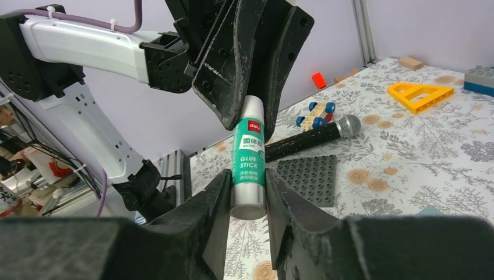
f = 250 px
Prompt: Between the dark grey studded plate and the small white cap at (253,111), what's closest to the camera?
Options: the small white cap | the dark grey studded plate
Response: the small white cap

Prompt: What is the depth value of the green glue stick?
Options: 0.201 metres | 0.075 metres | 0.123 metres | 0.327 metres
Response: 0.123 metres

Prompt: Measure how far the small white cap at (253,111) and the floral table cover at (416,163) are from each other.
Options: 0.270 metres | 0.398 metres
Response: 0.398 metres

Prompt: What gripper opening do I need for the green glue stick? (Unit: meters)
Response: 0.018 metres

